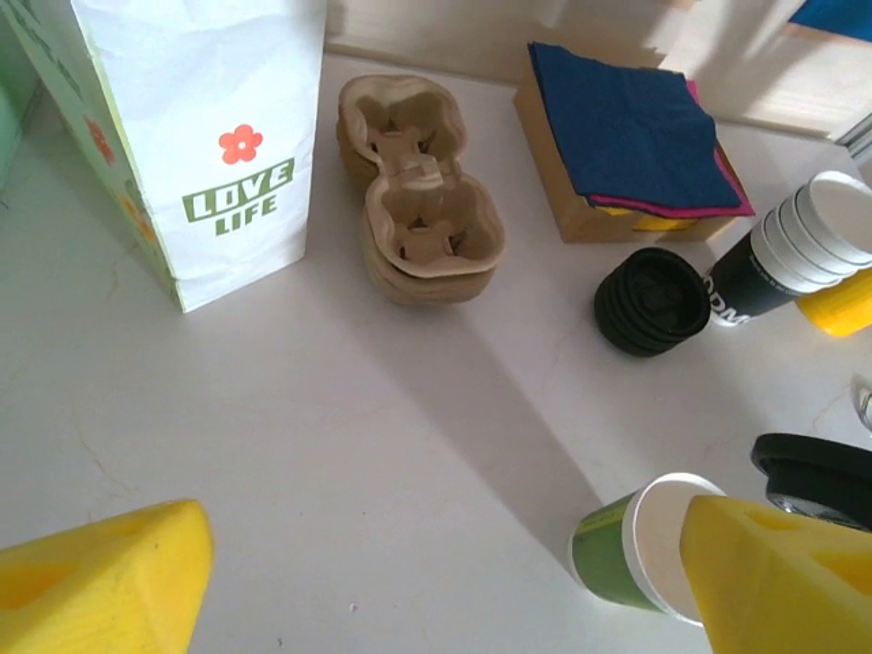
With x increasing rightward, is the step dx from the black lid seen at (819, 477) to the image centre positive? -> no
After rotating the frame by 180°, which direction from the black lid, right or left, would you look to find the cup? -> right
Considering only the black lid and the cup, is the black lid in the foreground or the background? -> the foreground
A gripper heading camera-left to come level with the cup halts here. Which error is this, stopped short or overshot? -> overshot
